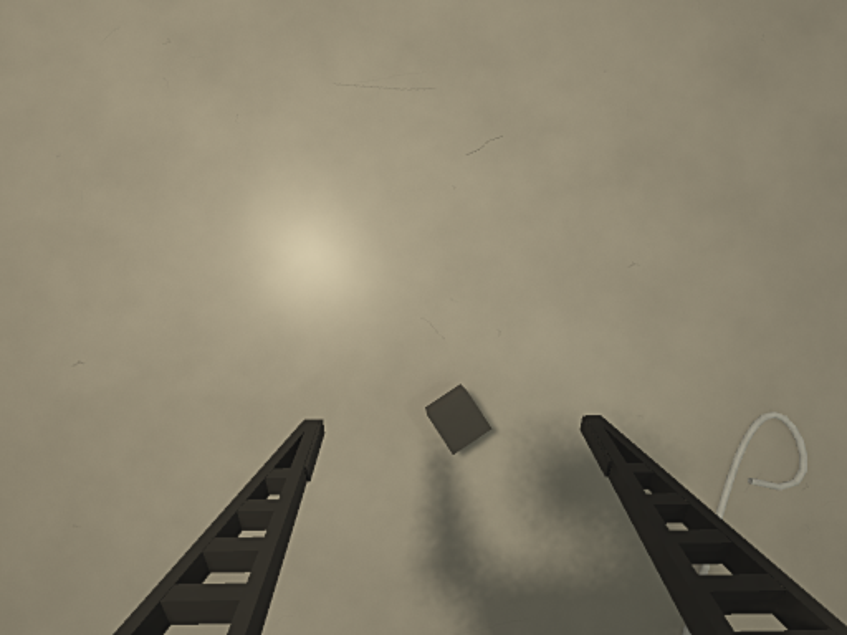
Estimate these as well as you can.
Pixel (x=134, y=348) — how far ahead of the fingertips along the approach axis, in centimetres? 14.5 cm
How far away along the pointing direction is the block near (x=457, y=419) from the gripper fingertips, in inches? 4.1 in
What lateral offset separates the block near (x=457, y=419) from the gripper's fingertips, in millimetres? 13 mm right
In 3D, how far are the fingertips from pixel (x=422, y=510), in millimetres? 183 mm
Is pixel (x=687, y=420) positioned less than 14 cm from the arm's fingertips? no
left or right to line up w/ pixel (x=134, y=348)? left
